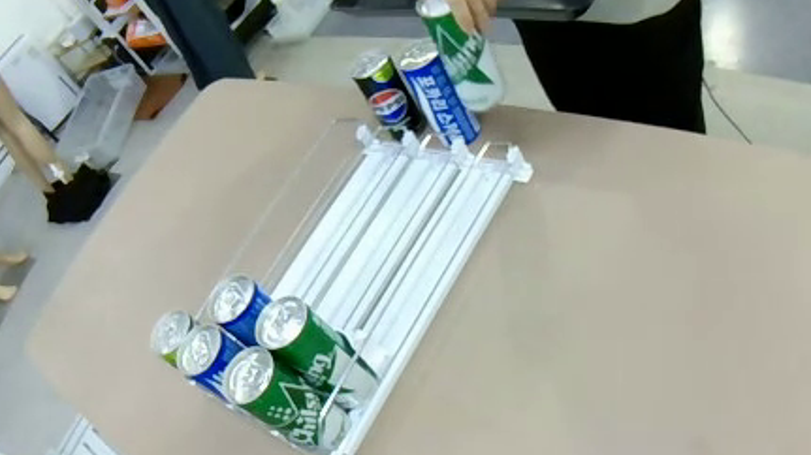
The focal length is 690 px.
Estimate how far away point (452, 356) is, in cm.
65.6
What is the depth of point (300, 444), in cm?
61.5
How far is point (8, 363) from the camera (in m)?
2.536
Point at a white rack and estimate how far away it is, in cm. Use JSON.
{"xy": [377, 256], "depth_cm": 75.5}
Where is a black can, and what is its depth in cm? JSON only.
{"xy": [377, 74], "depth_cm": 76.2}
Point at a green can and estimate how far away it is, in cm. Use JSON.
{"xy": [318, 350], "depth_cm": 57.5}
